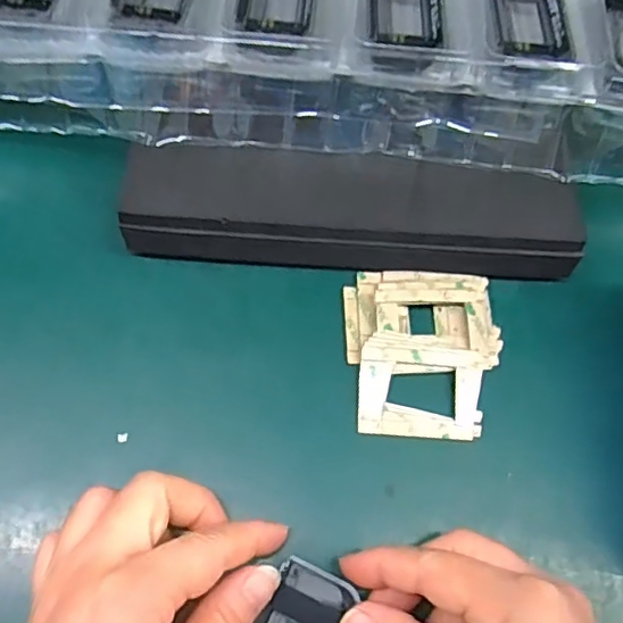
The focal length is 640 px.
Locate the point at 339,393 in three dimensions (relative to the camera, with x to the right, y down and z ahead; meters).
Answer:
(0.013, 0.038, 0.295)

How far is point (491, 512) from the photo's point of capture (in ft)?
0.905

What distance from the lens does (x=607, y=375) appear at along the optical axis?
30.9 cm

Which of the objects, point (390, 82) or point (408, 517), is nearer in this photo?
point (408, 517)

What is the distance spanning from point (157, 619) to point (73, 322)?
0.157 meters

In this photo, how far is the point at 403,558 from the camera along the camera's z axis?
238mm

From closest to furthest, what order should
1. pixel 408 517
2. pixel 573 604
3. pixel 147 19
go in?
pixel 573 604 < pixel 408 517 < pixel 147 19

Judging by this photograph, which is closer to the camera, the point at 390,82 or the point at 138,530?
the point at 138,530

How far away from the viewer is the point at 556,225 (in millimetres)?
297

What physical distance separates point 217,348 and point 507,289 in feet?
0.483

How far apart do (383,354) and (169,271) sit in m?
0.114

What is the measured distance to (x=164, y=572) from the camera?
0.685ft

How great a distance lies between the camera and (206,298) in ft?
1.025

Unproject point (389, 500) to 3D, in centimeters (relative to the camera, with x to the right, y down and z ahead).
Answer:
(3.4, 8.2, 27.7)

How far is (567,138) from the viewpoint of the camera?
31.6 centimetres

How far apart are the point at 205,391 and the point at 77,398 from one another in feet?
0.194

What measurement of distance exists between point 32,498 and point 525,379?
22.8 cm

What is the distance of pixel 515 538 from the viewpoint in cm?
27.3

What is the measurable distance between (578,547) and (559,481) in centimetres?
2.8

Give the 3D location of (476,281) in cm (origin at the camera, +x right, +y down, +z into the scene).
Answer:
(8.2, -1.5, 31.6)

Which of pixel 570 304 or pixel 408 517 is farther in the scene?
pixel 570 304

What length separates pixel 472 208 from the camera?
0.299 metres

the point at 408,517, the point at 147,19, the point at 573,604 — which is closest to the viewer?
the point at 573,604
